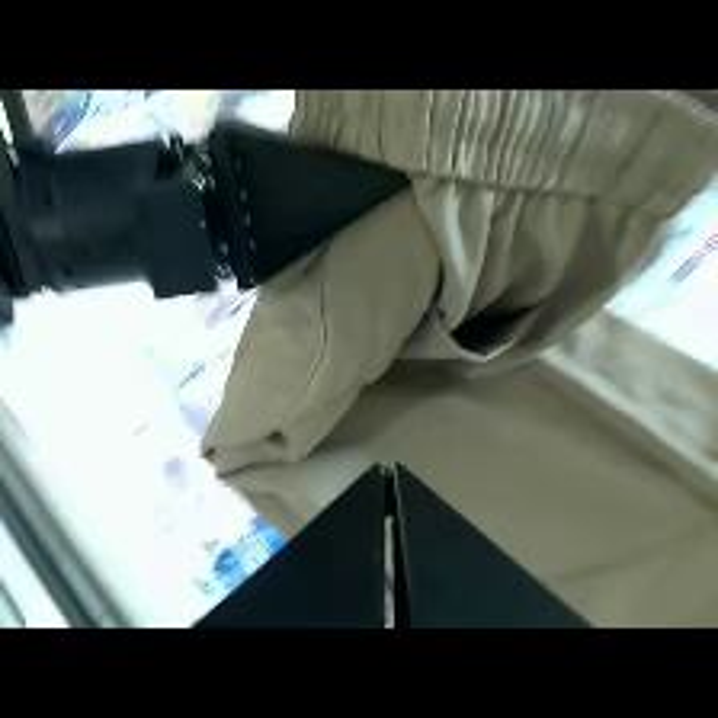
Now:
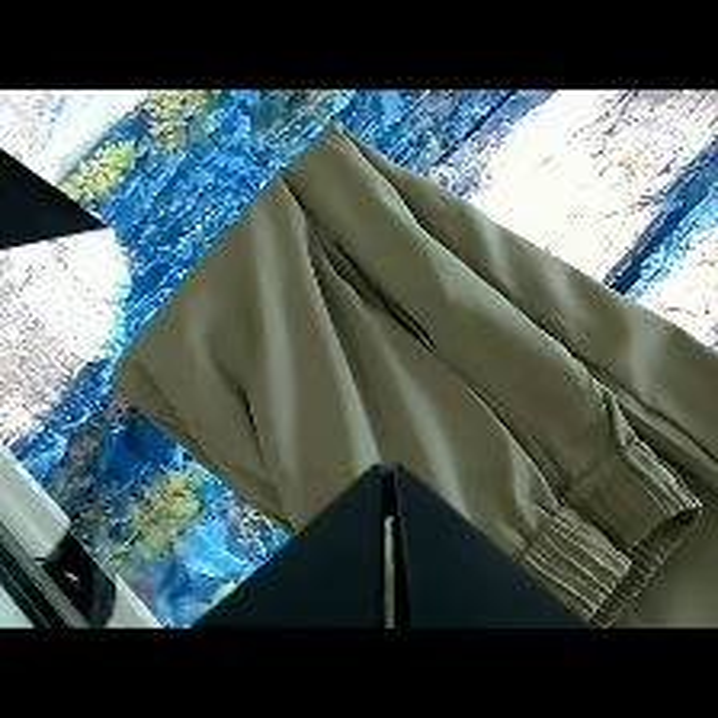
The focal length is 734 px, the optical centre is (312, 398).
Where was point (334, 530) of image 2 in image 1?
on the gripper
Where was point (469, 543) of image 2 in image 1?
on the gripper
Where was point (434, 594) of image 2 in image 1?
on the gripper
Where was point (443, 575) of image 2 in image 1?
on the gripper
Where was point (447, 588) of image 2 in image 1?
on the gripper
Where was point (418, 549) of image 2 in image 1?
on the gripper
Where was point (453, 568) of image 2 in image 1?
on the gripper
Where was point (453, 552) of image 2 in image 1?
on the gripper
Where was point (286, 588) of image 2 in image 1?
on the gripper
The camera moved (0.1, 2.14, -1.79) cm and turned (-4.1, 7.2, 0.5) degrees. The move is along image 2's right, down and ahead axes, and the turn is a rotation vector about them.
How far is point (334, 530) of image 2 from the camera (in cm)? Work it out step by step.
Same point in image 1: it moves with the camera, so can't triangulate
Depth ≈ 13.1 cm
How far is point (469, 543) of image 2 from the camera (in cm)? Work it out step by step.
Same point in image 1: it moves with the camera, so can't triangulate
Depth ≈ 12.6 cm
